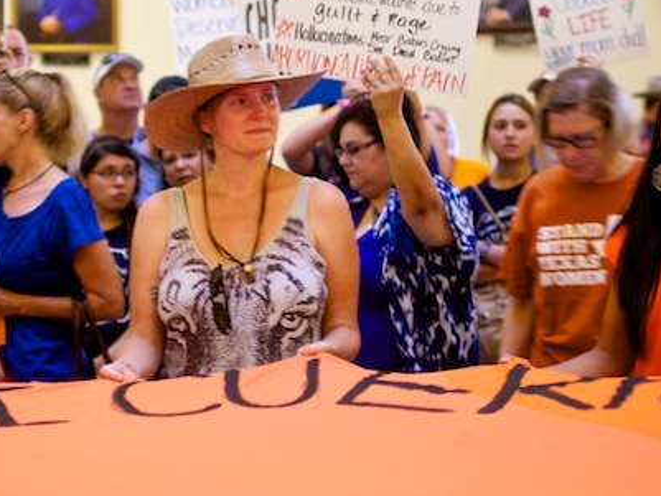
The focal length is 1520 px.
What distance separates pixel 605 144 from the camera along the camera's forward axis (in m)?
3.98

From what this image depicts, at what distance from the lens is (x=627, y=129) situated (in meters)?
4.04

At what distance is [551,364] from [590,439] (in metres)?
1.42

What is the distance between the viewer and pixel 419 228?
11.9 ft

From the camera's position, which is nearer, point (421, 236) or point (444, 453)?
point (444, 453)

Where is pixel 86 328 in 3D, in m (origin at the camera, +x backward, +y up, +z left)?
(-4.03, -0.21, 0.65)

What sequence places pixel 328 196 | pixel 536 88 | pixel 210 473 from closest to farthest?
pixel 210 473 < pixel 328 196 < pixel 536 88

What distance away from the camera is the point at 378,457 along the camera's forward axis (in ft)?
7.60

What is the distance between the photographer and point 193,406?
9.19ft

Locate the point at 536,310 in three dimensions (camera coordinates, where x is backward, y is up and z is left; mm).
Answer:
(-3972, -161, -532)

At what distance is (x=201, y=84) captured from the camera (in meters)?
3.61

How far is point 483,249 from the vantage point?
16.3ft

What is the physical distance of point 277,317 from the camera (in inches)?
133

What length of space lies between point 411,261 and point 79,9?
5.83m

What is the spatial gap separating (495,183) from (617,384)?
287 centimetres

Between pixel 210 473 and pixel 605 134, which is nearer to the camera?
pixel 210 473

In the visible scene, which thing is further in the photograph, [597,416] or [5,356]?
[5,356]

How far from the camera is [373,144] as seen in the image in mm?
4057

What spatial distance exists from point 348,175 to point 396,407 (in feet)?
5.33

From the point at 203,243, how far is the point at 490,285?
1906mm

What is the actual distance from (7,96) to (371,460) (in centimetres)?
222

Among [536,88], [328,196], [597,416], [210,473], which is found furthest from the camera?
[536,88]

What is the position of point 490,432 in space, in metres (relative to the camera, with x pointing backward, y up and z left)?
(-2.51, -0.30, -0.26)
